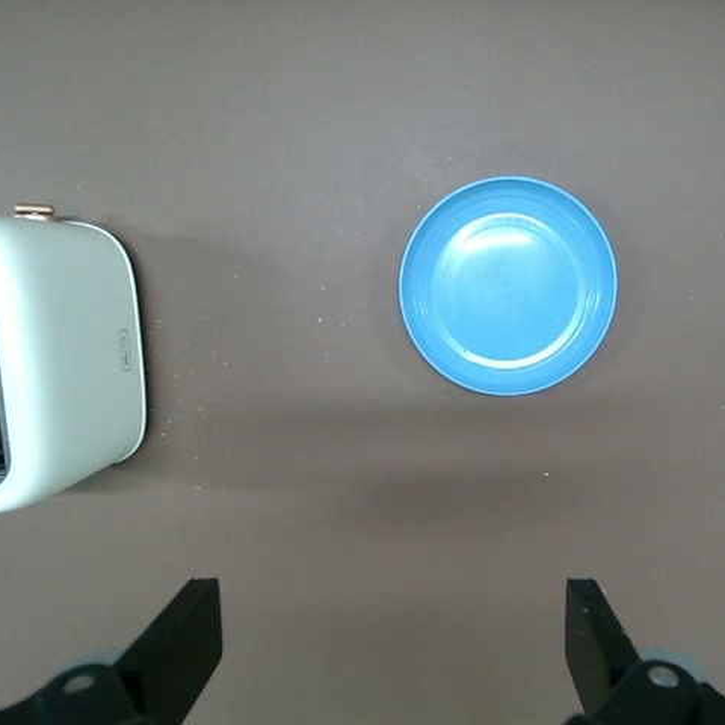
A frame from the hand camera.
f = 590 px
Comparing the toaster and the blue plate, the smaller distance from the camera belongs to the toaster.
The breadth of the blue plate is about 7.9 inches.
